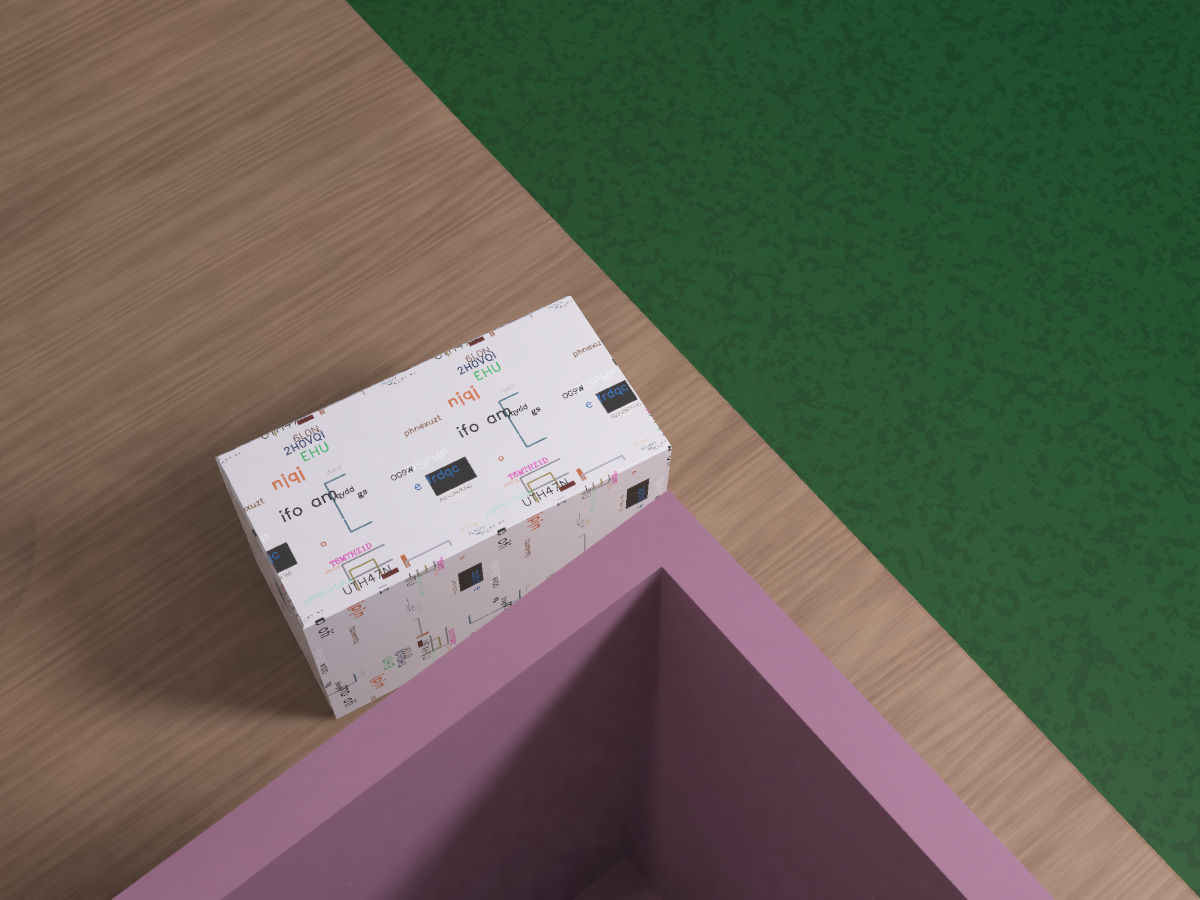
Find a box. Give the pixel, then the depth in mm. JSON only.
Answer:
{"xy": [443, 496], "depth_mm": 476}

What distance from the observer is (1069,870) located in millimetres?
504

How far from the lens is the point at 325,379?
0.586 meters

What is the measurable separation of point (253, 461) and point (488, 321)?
144mm

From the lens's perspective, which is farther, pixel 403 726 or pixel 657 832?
pixel 657 832

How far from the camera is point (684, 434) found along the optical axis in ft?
1.896

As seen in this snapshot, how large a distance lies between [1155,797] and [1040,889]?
1.011 m

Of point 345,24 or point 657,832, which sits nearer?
point 657,832

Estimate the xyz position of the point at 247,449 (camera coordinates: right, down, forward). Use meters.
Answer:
(-0.107, 0.000, 0.483)

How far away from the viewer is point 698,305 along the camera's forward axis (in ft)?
4.669

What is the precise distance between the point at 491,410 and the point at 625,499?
0.166ft

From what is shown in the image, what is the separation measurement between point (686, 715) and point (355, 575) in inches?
5.59

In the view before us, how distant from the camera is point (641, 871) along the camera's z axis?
495mm

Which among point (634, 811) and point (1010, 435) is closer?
point (634, 811)

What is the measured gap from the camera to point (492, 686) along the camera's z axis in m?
0.298

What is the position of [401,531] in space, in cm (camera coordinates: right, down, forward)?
(-5.9, 2.4, 47.1)

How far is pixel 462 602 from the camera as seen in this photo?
0.499 metres

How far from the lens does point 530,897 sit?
45.0cm
